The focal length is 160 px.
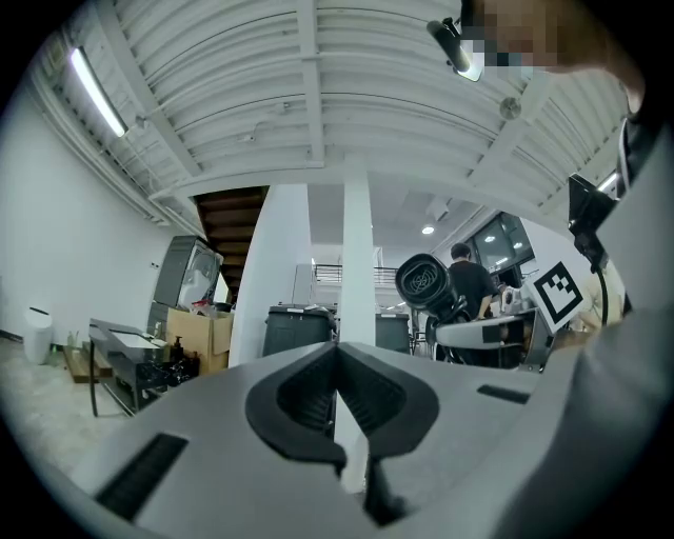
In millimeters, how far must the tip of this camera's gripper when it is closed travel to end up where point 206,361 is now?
1318

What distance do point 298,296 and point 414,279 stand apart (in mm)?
2509

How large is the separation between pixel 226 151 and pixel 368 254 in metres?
1.947

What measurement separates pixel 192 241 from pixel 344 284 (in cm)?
179.1

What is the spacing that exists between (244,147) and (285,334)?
1.968 m

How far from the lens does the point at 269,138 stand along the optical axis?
131.5 centimetres

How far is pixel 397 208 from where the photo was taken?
5.197 m

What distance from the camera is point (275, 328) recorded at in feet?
3.894

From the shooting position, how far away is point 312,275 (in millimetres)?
2769

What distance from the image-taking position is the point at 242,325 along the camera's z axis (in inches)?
43.38

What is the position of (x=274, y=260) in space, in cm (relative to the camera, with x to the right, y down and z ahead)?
(-70.7, -7.2, 173.6)

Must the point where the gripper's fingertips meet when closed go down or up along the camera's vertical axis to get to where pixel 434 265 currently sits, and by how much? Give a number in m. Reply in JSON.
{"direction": "up", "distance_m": 0.055}

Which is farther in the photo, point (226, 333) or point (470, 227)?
point (470, 227)

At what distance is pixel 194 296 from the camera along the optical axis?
4.611 ft

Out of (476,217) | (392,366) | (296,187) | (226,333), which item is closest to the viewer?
(392,366)

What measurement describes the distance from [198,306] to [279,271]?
0.980 m

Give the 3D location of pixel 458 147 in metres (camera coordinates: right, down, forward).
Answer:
(1.341, -1.311, 1.239)

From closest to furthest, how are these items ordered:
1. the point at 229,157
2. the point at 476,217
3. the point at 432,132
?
the point at 432,132, the point at 229,157, the point at 476,217

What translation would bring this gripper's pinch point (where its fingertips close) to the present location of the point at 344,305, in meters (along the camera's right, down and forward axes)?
(0.043, 0.185, 0.842)

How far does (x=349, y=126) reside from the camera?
4.054 ft

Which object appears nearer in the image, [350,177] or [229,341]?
[229,341]

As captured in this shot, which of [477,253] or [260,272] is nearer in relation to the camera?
[260,272]

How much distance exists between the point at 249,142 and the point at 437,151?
6.729 ft

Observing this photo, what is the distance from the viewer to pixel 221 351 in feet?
3.108

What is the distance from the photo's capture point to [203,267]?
5.178 feet

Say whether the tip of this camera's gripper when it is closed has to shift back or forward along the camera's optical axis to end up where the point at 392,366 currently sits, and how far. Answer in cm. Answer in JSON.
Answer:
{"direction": "back", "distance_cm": 3.7}

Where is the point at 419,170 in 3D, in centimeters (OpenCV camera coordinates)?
(91.4, -106.9, 147.3)
